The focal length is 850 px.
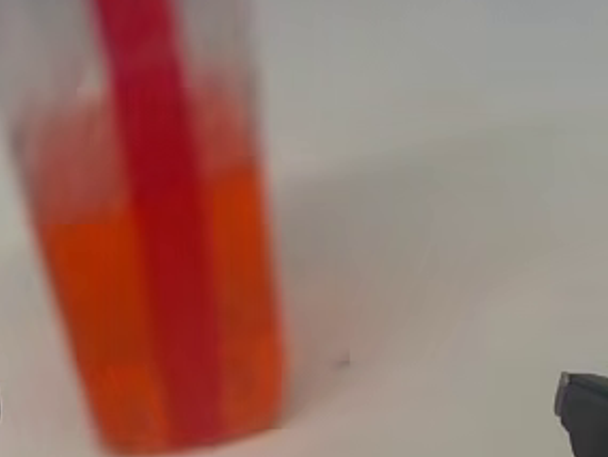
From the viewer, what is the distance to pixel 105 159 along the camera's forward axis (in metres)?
0.14

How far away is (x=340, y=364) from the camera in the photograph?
199 mm

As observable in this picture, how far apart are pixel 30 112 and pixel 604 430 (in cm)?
9.4

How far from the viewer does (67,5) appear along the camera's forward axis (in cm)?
12.5

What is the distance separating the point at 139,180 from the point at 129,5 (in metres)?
0.03

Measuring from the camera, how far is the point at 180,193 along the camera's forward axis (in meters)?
0.14

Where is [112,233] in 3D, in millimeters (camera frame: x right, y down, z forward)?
(-33, 1, 145)

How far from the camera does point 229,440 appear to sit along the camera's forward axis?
0.18 meters

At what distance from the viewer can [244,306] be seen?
0.16 metres

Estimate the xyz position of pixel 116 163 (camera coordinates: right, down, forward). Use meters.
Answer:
(-0.031, -0.011, 0.139)

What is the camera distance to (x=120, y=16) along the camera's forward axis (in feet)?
0.42

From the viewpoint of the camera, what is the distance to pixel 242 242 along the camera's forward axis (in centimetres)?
15.2

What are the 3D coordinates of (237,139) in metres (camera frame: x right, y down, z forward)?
(-0.011, -0.015, 0.143)

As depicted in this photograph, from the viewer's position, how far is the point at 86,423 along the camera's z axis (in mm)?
189

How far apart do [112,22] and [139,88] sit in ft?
0.04
